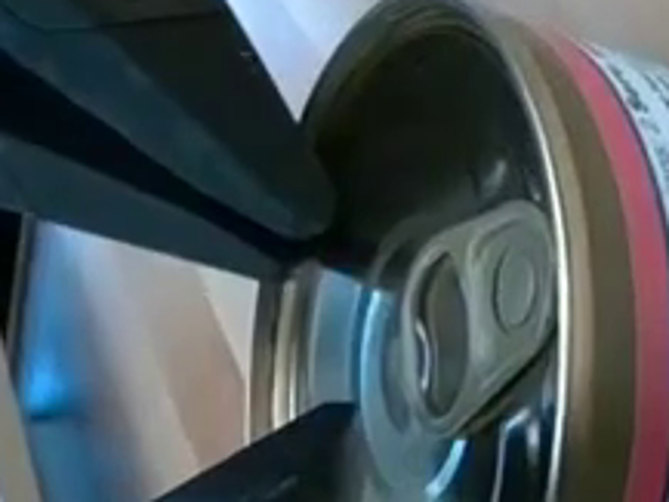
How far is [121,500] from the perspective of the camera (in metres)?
0.360

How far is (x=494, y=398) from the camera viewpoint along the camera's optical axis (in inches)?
3.65

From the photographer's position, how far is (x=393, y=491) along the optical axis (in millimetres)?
108

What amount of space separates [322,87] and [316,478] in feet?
0.193

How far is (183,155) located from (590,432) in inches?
2.53

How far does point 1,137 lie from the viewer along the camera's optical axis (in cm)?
13.5

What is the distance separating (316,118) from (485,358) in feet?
0.153

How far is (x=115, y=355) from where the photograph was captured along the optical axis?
1.179 ft

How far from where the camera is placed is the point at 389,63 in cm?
11.5

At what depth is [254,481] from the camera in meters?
0.082

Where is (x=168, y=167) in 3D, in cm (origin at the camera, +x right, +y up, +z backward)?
(-1.9, 1.0, -12.7)

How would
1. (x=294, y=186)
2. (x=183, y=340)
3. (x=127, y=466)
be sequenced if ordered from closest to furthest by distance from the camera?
1. (x=294, y=186)
2. (x=183, y=340)
3. (x=127, y=466)

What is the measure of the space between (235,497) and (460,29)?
0.166 feet

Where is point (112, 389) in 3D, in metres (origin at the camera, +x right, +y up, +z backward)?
(-0.074, -0.048, -0.365)

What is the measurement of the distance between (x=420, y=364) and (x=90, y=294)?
0.295 metres

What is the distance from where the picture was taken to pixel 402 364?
0.360 ft

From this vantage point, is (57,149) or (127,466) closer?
(57,149)

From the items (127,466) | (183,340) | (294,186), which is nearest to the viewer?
(294,186)

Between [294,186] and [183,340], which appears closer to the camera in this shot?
[294,186]

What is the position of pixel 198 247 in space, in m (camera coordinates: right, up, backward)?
(-0.016, 0.000, -0.130)

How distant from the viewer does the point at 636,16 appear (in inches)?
5.05

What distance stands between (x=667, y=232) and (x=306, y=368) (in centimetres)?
5.7
